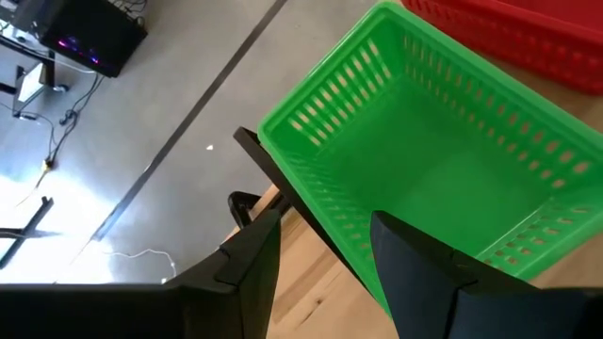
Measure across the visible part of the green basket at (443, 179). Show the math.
True size ≈ 15.7 cm
Edge pixels: (350, 31), (533, 276)
Apparent size = √((533 - 350)² + (276 - 31)²) = 306 px
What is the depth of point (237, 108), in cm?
170.3
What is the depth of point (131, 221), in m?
1.91
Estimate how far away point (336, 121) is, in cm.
22.8
